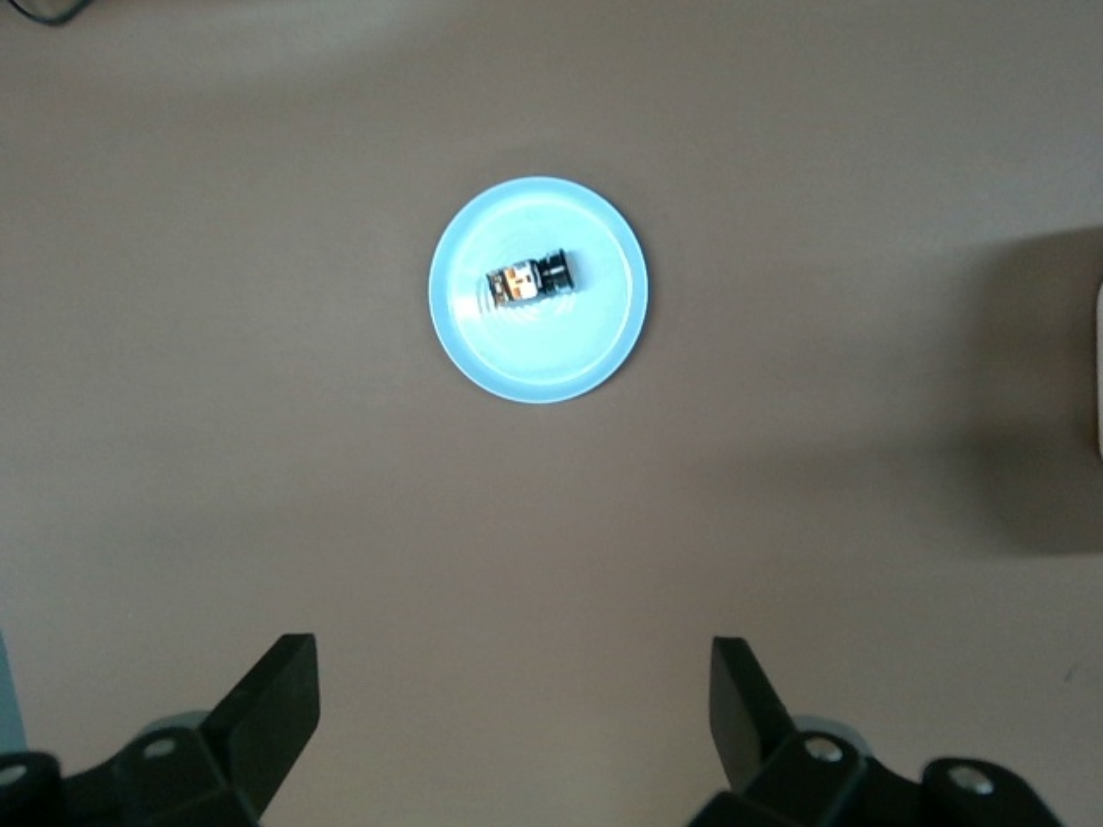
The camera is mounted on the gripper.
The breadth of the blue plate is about 18 cm.
